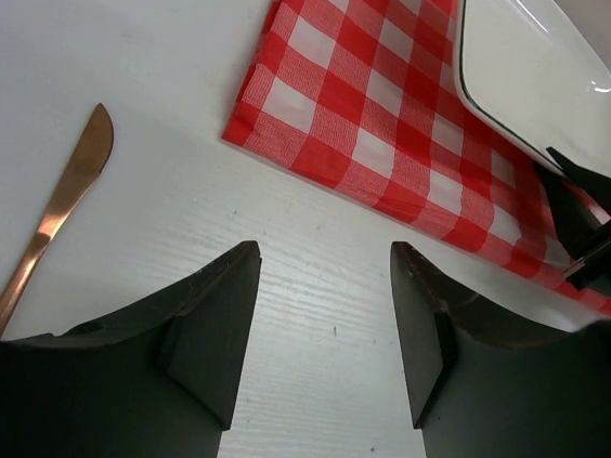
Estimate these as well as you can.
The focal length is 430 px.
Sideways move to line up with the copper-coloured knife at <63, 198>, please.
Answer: 12.9 cm left
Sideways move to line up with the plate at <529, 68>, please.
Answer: 15.5 cm right
